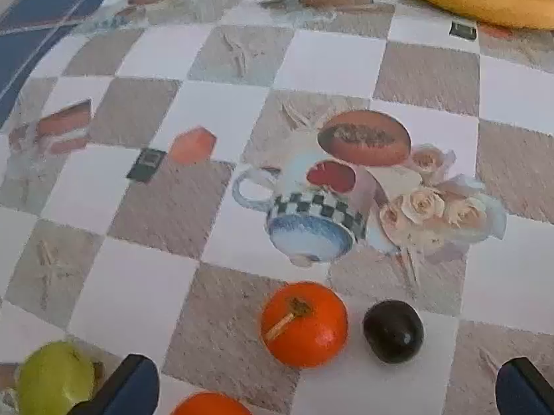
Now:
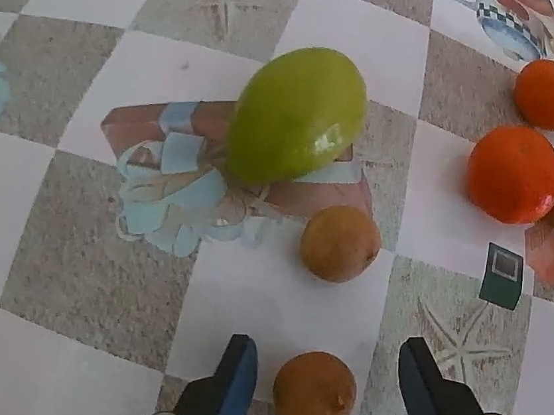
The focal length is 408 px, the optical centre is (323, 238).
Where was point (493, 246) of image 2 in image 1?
out of view
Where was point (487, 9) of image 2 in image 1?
[286, 201]
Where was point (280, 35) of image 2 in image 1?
[76, 301]
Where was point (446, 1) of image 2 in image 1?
[232, 212]
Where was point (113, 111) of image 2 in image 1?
out of view
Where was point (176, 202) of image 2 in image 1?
out of view
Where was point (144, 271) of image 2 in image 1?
out of view
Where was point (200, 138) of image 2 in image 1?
hidden
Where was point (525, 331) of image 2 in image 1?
out of view
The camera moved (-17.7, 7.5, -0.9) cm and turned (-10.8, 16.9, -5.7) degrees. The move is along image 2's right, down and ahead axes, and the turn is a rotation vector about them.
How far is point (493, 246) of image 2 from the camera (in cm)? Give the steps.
In image 1: out of view, so can't triangulate
Depth ≈ 16.0 cm
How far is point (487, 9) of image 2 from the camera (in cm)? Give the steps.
In image 1: (286, 201)
Lens distortion: too large to triangulate
Depth ≈ 20.5 cm
